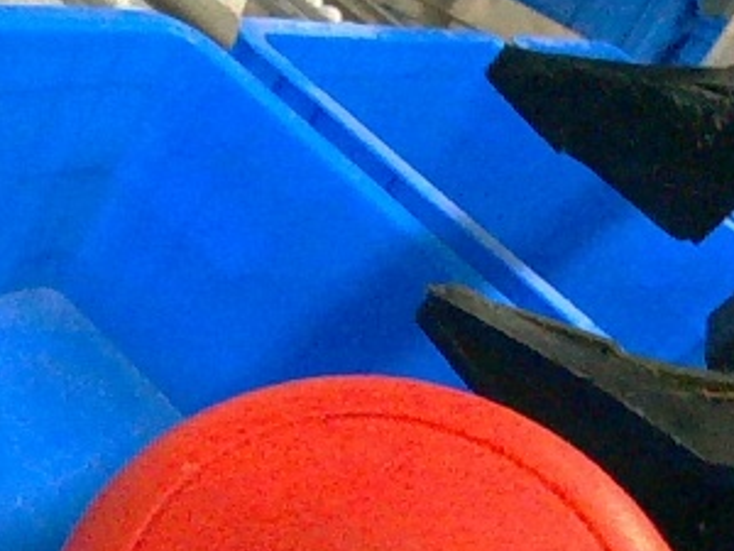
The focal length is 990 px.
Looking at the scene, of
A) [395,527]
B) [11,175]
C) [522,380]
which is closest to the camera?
[395,527]

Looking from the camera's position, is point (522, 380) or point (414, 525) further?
point (522, 380)

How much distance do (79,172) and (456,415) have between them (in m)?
0.424

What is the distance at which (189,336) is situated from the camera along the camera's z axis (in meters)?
0.487

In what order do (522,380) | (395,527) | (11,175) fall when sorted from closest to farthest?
(395,527) < (522,380) < (11,175)

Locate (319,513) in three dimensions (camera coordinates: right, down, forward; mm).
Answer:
(-3, 15, 61)

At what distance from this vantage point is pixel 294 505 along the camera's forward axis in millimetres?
62

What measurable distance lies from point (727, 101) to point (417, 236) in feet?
0.609

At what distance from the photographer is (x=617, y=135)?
0.272 meters

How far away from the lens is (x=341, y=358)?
452mm

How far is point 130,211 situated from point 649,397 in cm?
35.2

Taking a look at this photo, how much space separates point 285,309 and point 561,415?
0.280 m

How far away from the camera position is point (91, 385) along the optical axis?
477 mm

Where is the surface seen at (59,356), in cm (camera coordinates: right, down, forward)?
(-15.4, 3.9, 47.9)

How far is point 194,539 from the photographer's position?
0.061 metres

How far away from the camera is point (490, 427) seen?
6.6cm

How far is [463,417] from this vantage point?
67mm

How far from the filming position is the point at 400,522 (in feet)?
0.202

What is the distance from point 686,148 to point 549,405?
0.351ft

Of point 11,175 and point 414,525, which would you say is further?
point 11,175

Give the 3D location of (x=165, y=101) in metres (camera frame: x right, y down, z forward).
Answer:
(-0.096, -0.082, 0.465)

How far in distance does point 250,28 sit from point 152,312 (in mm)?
152
